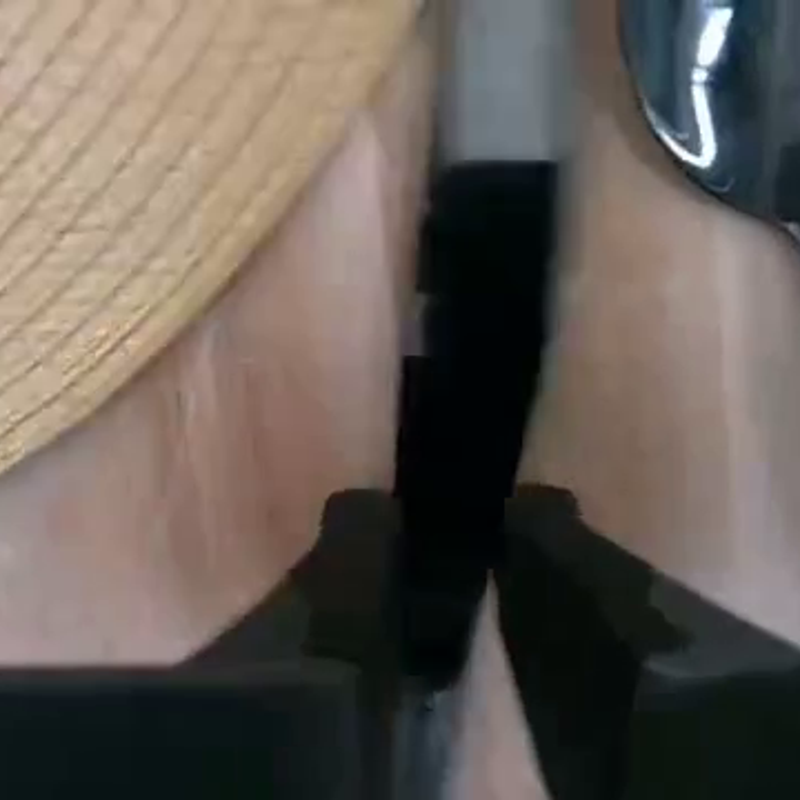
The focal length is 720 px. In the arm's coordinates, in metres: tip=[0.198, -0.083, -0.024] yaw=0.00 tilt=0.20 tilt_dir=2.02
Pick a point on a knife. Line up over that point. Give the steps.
Knife: pixel (474, 334)
Spot straight below the gripper: (445, 520)
Offset right in the picture: about 0.003 m
Offset up in the picture: about 0.030 m
Picture right, in the arm's axes = (cos(yaw), sin(yaw)) = (cos(0.00), sin(0.00)) = (1.000, 0.000)
Picture up, in the arm's axes = (-sin(yaw), cos(yaw)) = (0.000, 1.000)
Move = offset right * picture right + offset up * picture up = 0.003 * (1.000, 0.000) + 0.030 * (0.000, 1.000) = (0.003, 0.030) m
Goal = tip + move = (0.198, -0.083) + (0.003, 0.030) = (0.201, -0.053) m
Length of the move = sqrt(0.003^2 + 0.030^2) = 0.030 m
Lined up to begin with (within 0.02 m)? 0.030 >= 0.02, so no
